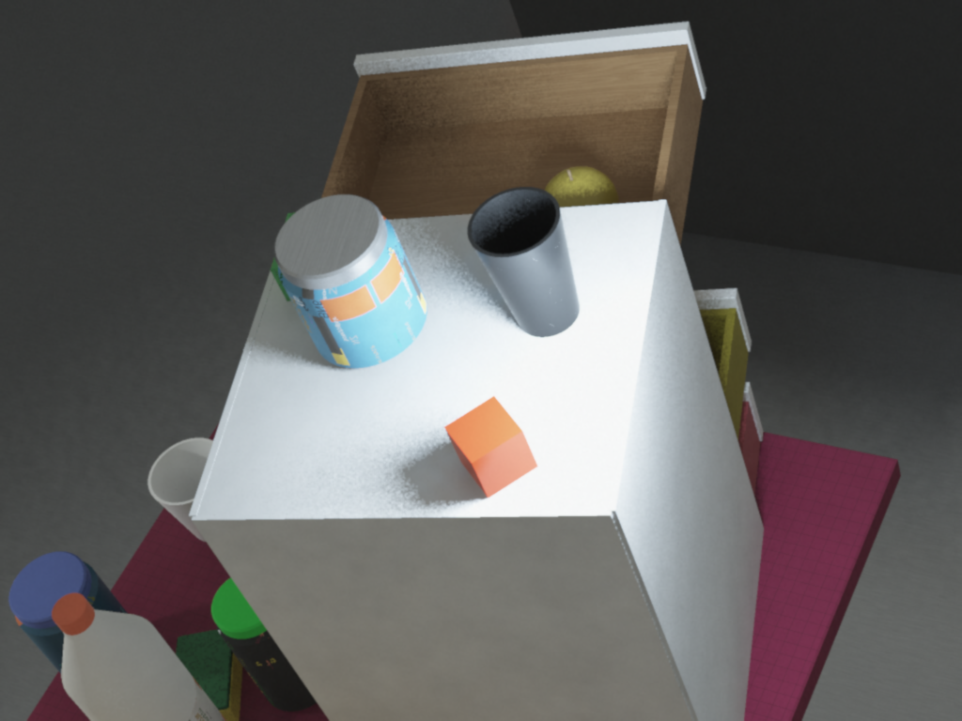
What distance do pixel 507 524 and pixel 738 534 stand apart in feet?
1.341

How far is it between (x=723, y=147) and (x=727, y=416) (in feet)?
4.654

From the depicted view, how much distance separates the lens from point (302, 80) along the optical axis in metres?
3.733

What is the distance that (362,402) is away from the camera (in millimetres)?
1359

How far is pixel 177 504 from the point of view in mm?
1833

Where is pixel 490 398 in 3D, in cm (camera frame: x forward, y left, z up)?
(127.0, -0.7, -2.6)

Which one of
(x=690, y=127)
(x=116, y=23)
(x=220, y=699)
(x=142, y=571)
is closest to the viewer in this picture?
(x=690, y=127)

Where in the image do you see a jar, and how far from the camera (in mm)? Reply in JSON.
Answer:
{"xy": [349, 281], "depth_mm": 1311}

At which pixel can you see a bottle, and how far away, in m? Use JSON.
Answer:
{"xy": [124, 667], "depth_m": 1.506}

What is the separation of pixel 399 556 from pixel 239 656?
0.408 m

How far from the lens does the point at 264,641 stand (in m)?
1.646

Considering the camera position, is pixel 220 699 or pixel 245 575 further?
pixel 220 699

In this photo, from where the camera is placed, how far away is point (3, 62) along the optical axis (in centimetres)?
407.7

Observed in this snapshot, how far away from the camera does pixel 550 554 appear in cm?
128.1

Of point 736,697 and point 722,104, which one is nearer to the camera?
point 736,697

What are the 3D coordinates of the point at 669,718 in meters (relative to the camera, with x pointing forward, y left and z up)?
(1.436, -0.146, -0.277)

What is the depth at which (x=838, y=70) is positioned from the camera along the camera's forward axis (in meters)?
2.696

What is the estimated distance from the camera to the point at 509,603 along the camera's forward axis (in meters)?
1.343

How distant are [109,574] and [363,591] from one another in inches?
69.08
